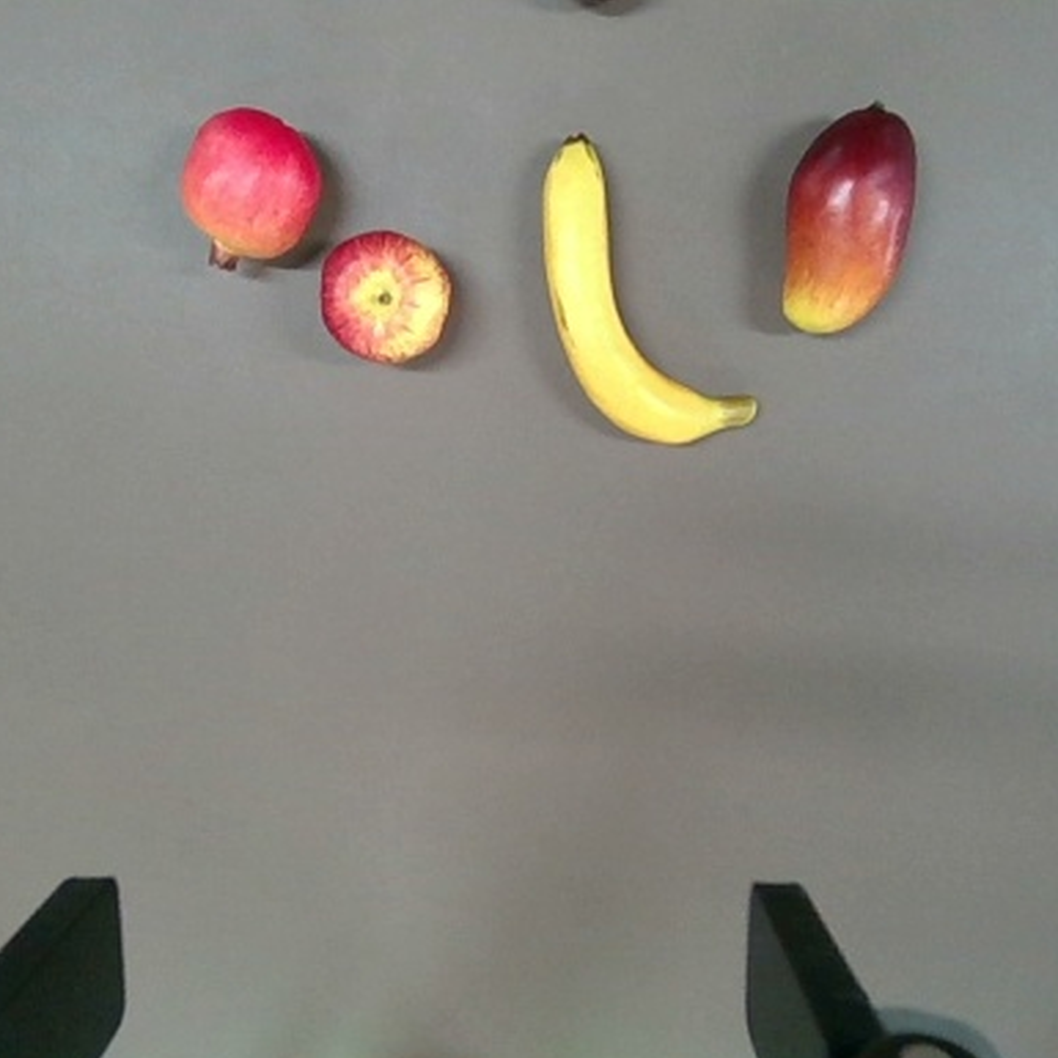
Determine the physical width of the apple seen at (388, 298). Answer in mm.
Approximately 70 mm
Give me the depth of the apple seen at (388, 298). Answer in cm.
Approximately 58.3 cm
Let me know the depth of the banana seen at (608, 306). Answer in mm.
Approximately 605 mm
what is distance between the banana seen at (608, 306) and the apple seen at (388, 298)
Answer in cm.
Approximately 12.4 cm
